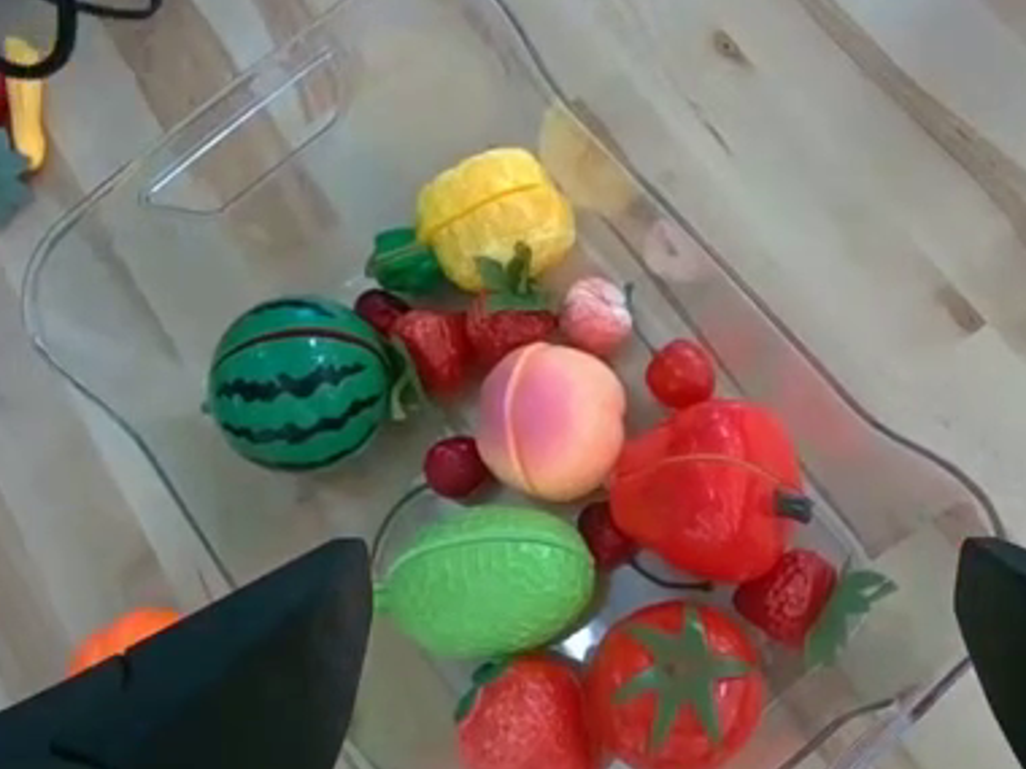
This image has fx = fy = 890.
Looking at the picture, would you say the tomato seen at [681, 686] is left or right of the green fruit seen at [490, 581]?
Right
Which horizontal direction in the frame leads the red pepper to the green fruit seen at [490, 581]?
Left
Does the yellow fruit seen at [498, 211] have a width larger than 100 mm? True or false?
False
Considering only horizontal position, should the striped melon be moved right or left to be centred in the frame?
Right
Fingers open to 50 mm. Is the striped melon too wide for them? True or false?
True
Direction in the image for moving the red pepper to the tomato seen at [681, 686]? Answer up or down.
Down
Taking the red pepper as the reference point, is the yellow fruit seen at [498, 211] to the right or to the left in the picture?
Left
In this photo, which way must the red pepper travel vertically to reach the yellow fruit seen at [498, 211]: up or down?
Up
